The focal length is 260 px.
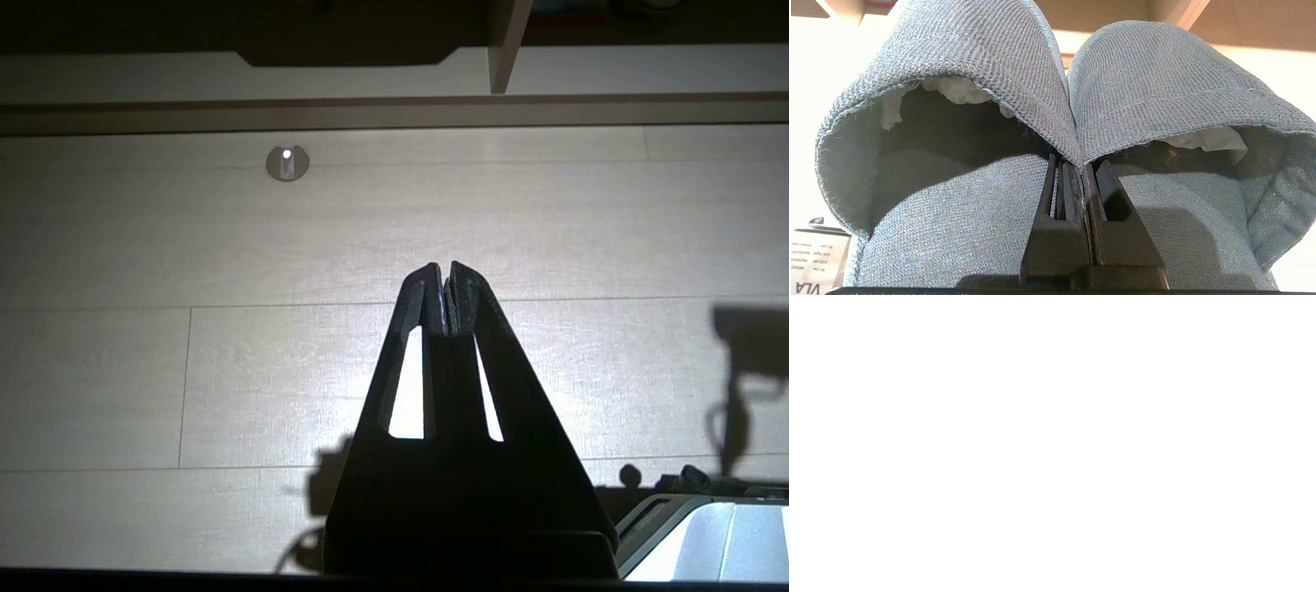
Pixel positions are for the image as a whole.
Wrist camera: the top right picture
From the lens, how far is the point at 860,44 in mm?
700

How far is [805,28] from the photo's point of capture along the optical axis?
2.264 feet

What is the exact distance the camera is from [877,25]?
689mm

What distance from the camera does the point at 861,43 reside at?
0.694 metres

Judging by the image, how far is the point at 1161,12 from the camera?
25.25 inches
